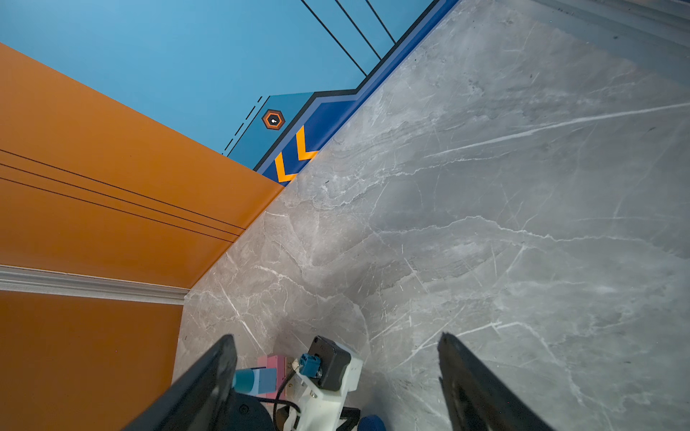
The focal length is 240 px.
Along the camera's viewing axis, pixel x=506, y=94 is 29.6cm out.
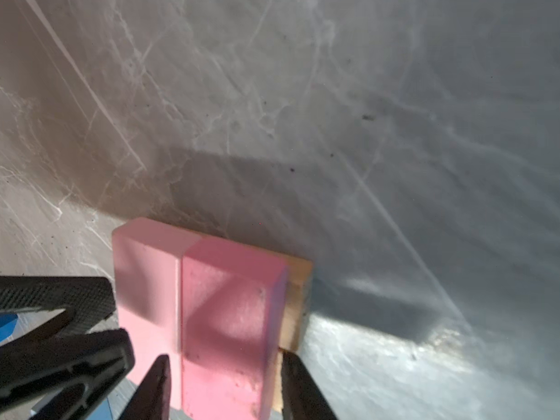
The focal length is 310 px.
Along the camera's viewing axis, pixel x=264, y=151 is 10.2cm out.
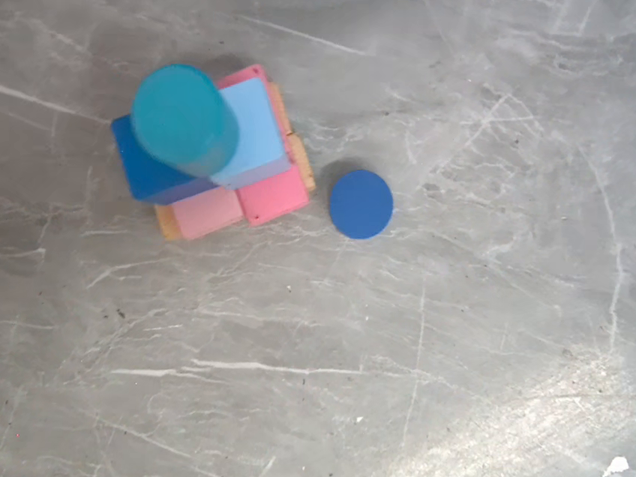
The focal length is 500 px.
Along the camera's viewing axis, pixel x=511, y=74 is 24.8cm out.
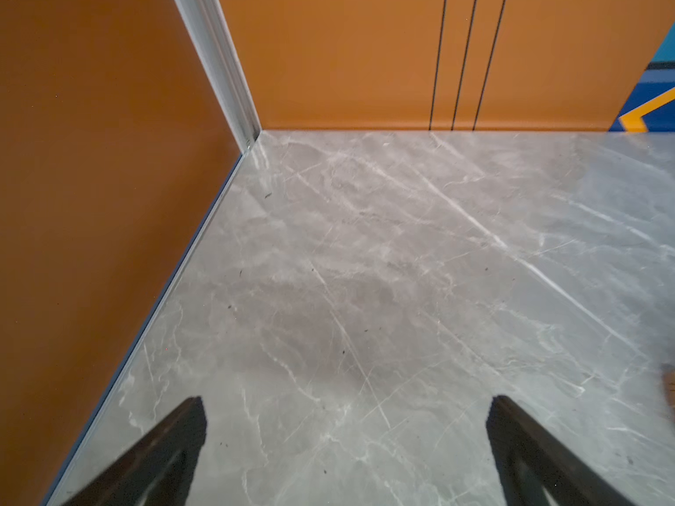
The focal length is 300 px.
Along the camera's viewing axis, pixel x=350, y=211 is 40.4cm out.
